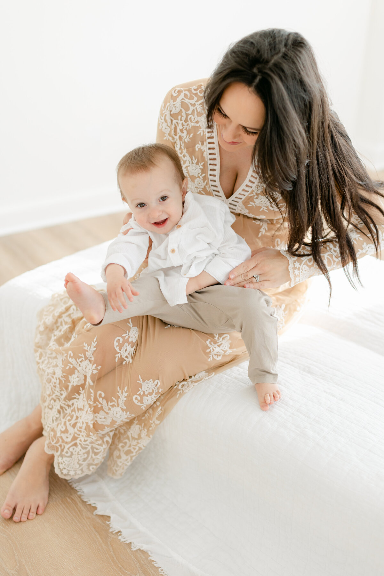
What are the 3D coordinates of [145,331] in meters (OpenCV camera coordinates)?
(-0.12, 0.11, 1.29)

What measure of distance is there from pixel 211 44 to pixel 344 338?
8.46ft

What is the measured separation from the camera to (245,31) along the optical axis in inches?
138

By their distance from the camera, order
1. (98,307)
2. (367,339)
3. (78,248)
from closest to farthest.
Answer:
(98,307) < (367,339) < (78,248)

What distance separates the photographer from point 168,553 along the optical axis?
122 cm

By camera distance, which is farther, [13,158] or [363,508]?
[13,158]

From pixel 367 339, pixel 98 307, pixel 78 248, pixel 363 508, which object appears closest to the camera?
pixel 363 508

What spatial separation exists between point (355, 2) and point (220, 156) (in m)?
3.23

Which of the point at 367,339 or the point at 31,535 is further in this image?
the point at 367,339

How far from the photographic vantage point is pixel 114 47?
9.84 ft

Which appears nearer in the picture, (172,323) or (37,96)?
(172,323)

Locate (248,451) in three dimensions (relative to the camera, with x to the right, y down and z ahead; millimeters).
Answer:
(125, 363, 1136)

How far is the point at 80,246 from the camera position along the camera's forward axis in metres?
2.81

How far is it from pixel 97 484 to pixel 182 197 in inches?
32.2

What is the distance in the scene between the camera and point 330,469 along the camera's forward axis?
104 centimetres

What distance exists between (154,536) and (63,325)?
23.7 inches

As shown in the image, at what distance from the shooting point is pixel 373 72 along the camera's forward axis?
406 cm

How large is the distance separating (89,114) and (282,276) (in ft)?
7.28

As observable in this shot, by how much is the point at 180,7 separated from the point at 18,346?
8.16 feet

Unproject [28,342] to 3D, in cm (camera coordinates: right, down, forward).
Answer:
(-51, 17, 161)

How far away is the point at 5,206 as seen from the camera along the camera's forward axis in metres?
2.96

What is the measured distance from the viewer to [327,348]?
4.62 ft

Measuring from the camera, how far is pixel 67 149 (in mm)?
3086
